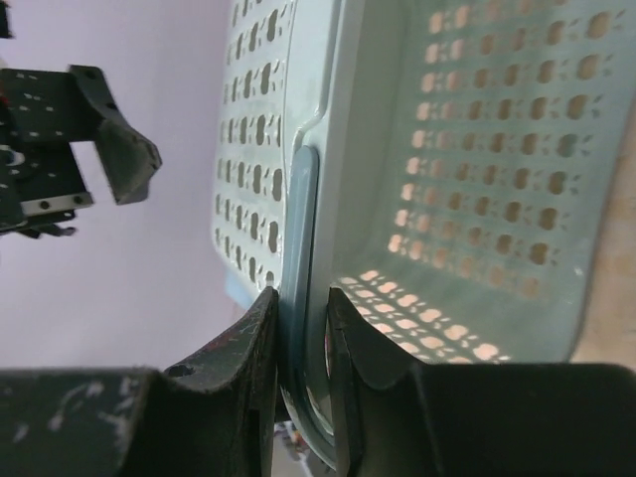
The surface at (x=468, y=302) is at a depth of 11.5 inches.
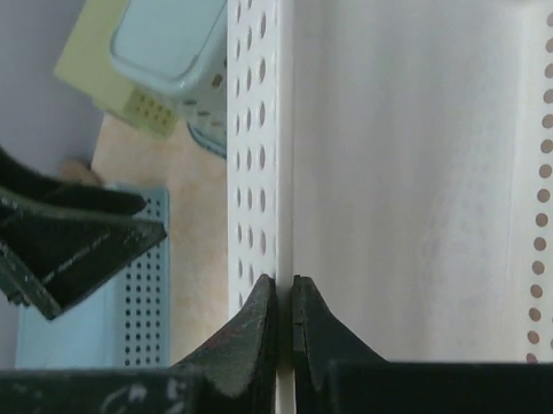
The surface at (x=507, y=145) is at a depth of 9.3 inches.
